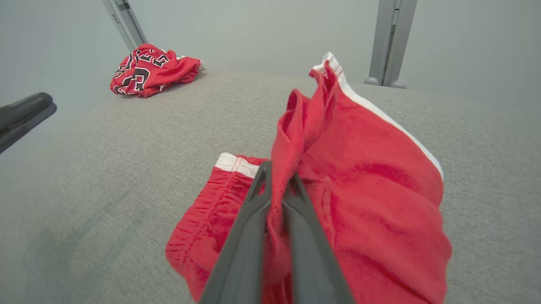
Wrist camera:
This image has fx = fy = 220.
- Depth reading at the surface at (230,55)? Use centimetres. Just the number.
= 79.7
- Tell me which of the surface at (170,92) and the surface at (258,141) sits nearer to the lens.
= surface at (258,141)
- The surface at (173,158) vs the surface at (92,60), which is nearer the lens?
= surface at (173,158)
- What's the depth of the surface at (209,109) in this frame? Use centimetres. Just the number.
= 34.8
- What's the distance from my viewpoint to the surface at (57,202)? Use centimetres. Just the number.
= 26.9
- Measure the surface at (170,92) to the surface at (57,202), straight line. Use centimetres. Just the number.
= 25.7
